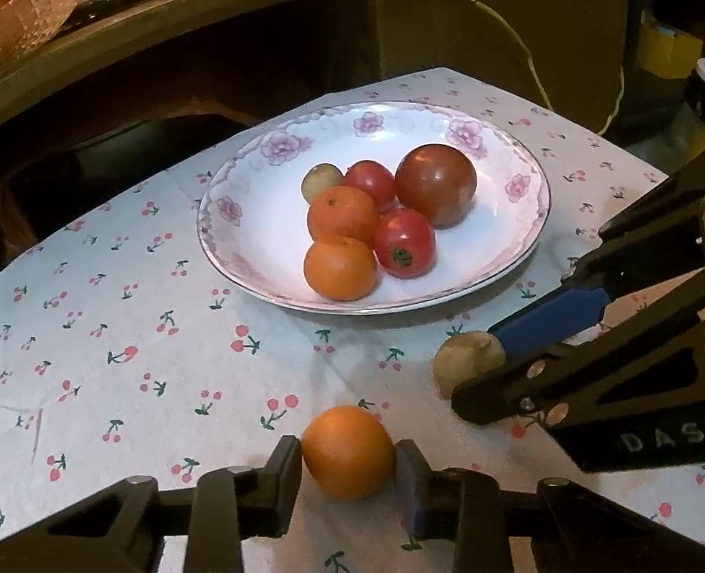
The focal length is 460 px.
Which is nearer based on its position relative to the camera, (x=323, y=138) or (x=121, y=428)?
(x=121, y=428)

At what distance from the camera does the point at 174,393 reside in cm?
19.7

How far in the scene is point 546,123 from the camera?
1.076ft

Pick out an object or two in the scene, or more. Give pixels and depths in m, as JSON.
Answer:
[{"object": "orange", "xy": [349, 451], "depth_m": 0.139}, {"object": "tablecloth", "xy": [95, 357], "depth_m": 0.215}]

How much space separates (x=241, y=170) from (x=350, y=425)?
0.181 metres

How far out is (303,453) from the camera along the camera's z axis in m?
0.147

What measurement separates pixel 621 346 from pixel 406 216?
0.430 ft

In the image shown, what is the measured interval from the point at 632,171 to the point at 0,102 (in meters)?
0.426

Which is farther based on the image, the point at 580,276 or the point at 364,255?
the point at 364,255

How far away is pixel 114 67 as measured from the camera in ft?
1.234

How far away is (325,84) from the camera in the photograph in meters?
0.473

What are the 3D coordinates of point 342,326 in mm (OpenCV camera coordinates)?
(-4, 19, 214)

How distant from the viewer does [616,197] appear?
25.9 centimetres

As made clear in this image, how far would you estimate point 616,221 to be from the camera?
0.508ft

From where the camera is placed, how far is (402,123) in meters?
0.292

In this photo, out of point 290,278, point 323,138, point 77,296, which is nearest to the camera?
point 290,278

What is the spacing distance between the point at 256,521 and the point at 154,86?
1.269 feet

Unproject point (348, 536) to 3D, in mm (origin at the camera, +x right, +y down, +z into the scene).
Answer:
(-1, 88, 147)
